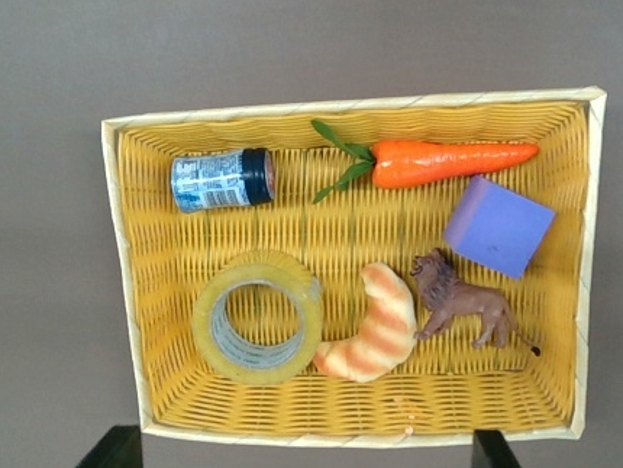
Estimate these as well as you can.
If someone named the wrong side of the croissant for the tape from the camera's view, which side would a correction say: right or left?
Left.

If every pixel's x is replaced by image width minus x, does the tape then sit to the right or left of the croissant?
Right.

